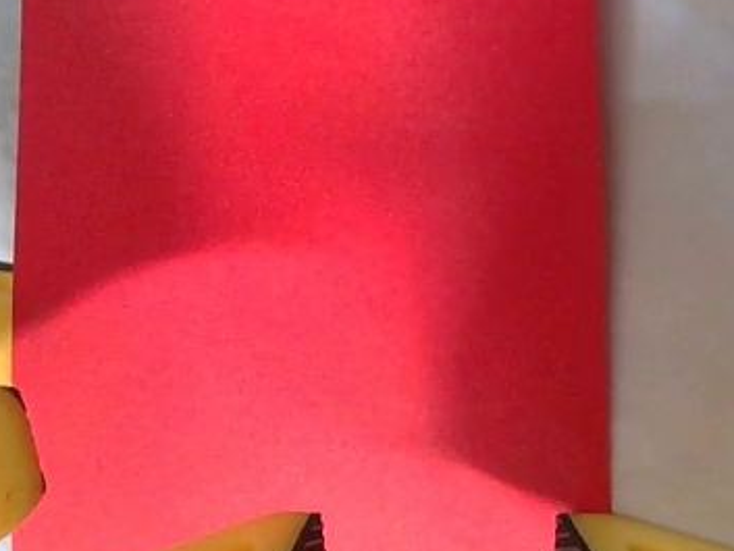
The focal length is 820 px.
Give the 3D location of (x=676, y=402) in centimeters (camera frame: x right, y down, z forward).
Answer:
(3.0, 1.2, 7.7)

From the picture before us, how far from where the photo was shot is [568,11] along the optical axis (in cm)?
7.1

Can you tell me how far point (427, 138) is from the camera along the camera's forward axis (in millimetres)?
86

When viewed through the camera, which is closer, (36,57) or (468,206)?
(468,206)

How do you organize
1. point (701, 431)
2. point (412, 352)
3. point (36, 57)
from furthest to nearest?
point (36, 57), point (412, 352), point (701, 431)

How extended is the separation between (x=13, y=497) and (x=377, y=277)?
0.048 metres

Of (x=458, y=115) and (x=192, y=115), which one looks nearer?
(x=458, y=115)

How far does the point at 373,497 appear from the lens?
112mm

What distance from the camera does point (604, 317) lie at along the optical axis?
8.0cm

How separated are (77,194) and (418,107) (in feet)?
0.219

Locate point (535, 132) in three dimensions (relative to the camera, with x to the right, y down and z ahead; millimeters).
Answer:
(16, -14, 77)

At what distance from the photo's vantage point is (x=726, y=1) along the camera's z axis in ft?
0.201

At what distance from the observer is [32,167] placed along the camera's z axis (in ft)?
0.442

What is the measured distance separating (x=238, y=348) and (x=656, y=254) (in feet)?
0.218

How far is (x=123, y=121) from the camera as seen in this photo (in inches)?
4.75

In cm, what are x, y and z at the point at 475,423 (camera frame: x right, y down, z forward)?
(1.3, 1.7, 9.5)

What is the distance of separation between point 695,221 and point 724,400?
1.7cm

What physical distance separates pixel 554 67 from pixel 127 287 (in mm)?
81

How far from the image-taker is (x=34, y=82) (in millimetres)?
130

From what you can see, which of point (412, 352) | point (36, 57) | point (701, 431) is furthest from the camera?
point (36, 57)

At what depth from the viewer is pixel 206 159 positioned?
11.2cm

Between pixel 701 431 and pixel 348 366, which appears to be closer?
pixel 701 431
